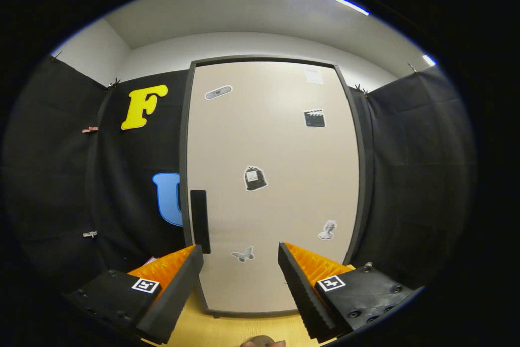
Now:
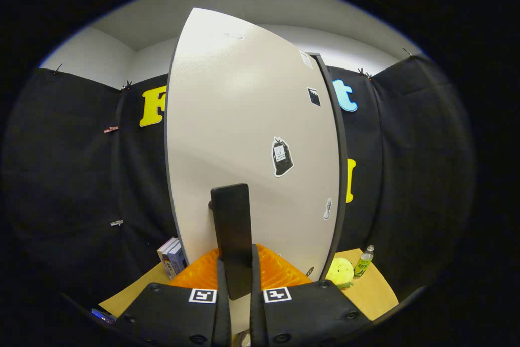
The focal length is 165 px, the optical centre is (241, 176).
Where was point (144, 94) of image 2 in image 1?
[131, 94]
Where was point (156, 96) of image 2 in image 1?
[143, 98]
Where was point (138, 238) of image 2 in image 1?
[114, 252]
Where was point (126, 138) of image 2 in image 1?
[105, 141]
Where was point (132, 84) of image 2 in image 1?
[120, 82]
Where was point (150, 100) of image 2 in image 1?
[135, 102]
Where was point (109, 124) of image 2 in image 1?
[89, 123]
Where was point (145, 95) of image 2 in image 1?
[131, 96]
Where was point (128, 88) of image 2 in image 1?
[116, 86]
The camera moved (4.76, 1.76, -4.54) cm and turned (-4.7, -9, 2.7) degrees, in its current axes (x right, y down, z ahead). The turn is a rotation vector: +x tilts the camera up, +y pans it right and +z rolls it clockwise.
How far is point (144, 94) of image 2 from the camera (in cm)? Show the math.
Match in image 1: (131, 94)
Lens distortion: too large to triangulate
Depth ≈ 81.1 cm
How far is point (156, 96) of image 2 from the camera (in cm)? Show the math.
Match in image 1: (143, 98)
Lens distortion: too large to triangulate
Depth ≈ 80.8 cm
